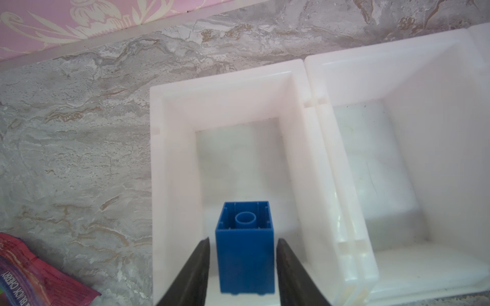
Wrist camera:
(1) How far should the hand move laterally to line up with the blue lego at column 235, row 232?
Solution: 0.4 cm to the left
